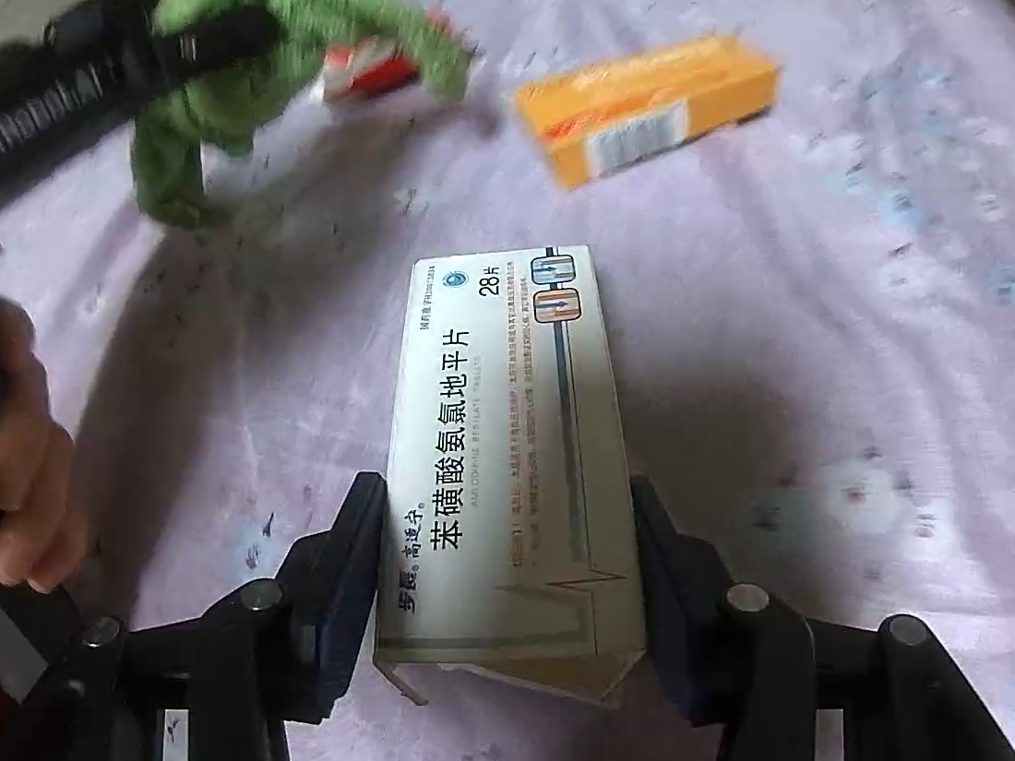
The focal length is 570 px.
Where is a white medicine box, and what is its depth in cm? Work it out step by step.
Position in the image: (508, 402)
Endpoints: (386, 462), (629, 477)
Size in pixels = sqrt((629 - 386)^2 + (477 - 462)^2) = 243 px
Physical size ≈ 5.2 cm
Distance = focal length * physical size / size in pixels = 570 * 5.2 / 243 = 12.2 cm
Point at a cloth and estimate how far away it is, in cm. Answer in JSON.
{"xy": [278, 363], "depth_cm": 19.5}
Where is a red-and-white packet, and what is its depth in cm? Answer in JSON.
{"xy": [371, 67], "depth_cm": 26.4}
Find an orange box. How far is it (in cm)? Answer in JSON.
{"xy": [648, 108], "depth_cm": 19.3}
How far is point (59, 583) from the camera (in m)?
0.12
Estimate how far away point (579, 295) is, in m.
0.15
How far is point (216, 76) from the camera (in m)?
0.14
